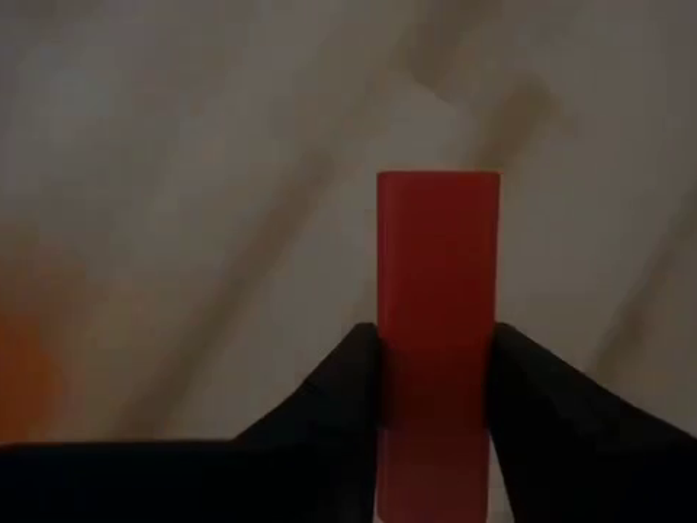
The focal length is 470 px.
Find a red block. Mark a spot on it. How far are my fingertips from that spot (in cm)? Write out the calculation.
Where the fingertips would meet: at (434, 347), depth ≈ 11.0 cm
Red block: at (437, 205), depth ≈ 9.1 cm
Forward = object depth − fingertip depth = 9.1 − 11.0 = -1.9 cm
Right of the fingertips ≈ -0.1 cm
Down from the fingertips ≈ -3.1 cm
Distance = √(forward² + right² + down²) = √((-1.9)² + (-0.1)² + (-3.1)²) = 3.6 cm
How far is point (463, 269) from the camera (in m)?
0.091
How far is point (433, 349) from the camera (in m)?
0.093
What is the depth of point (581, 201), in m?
0.200
